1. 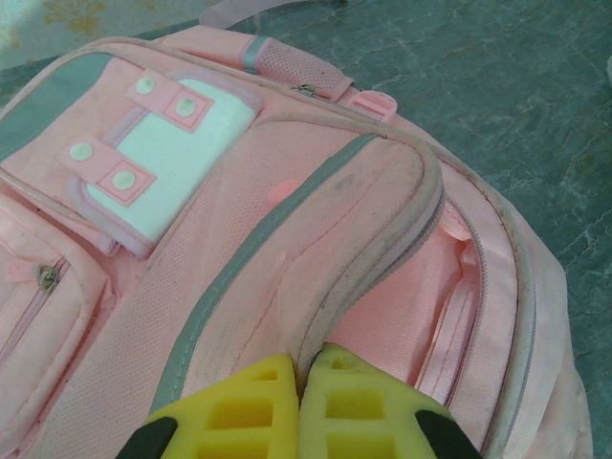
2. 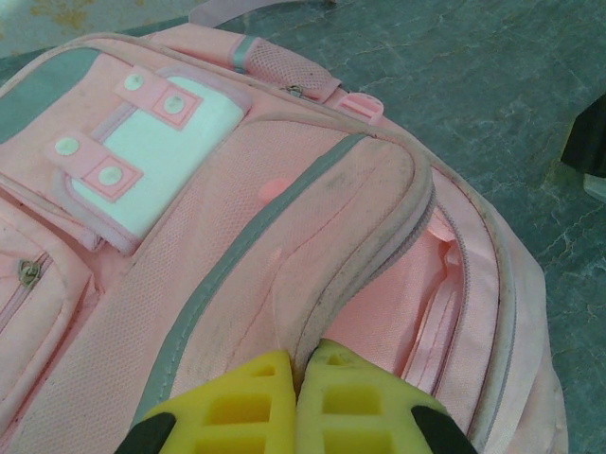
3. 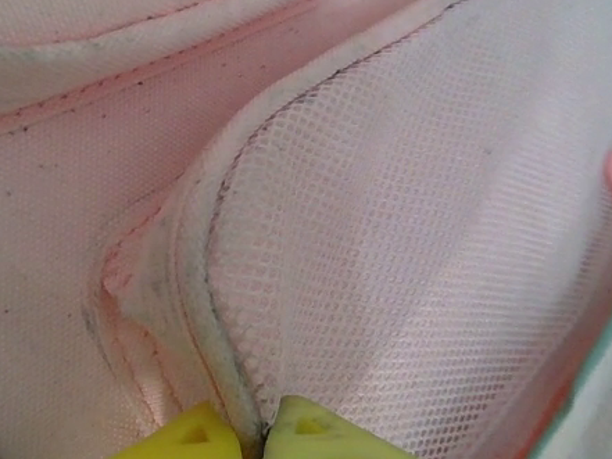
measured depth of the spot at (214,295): 82 mm
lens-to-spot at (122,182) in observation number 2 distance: 204 mm
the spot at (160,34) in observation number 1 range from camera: 404 mm
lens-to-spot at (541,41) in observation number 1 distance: 361 mm
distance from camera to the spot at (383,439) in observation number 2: 57 mm
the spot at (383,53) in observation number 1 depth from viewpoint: 370 mm
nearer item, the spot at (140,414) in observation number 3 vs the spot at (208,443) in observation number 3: the spot at (208,443) in observation number 3
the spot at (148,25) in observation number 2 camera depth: 403 mm
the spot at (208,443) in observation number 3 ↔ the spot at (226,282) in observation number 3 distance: 23 mm
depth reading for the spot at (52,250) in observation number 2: 203 mm
